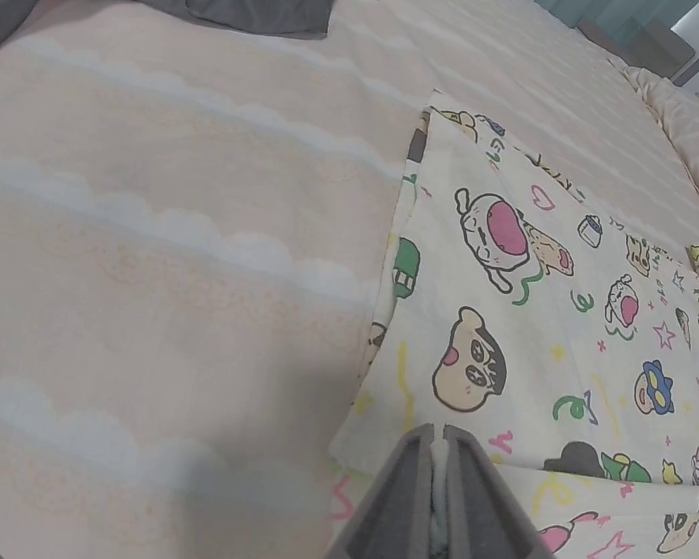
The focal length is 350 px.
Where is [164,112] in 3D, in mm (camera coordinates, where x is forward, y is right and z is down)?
(155, -95, -78)

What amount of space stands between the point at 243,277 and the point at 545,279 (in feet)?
0.458

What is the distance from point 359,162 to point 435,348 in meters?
0.103

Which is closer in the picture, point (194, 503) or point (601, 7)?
point (194, 503)

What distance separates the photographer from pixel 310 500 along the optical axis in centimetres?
10.3

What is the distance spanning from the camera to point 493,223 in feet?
0.551

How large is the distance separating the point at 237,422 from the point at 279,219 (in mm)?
81

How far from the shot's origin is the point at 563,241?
20.7 centimetres

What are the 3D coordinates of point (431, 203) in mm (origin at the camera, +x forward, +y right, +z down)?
(174, 42, -40)

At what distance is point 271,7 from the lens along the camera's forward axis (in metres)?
0.206

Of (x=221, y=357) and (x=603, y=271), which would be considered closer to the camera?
(x=221, y=357)

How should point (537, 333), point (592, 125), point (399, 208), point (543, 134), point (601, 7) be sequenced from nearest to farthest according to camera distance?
point (537, 333), point (399, 208), point (543, 134), point (592, 125), point (601, 7)

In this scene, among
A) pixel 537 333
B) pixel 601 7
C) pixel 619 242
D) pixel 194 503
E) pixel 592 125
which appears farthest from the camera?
pixel 601 7

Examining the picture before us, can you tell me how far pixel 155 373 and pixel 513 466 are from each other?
0.131m

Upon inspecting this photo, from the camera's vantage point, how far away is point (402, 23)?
0.927 ft

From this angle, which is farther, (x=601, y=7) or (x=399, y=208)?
(x=601, y=7)

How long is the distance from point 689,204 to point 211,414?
70.5 cm

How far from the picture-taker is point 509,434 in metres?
0.124

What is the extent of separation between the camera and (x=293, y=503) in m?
0.102

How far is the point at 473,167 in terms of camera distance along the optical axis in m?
0.179

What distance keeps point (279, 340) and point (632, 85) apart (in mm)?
1075

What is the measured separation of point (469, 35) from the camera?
1.096 feet

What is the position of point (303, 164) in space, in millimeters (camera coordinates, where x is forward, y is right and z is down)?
(165, -24, -55)
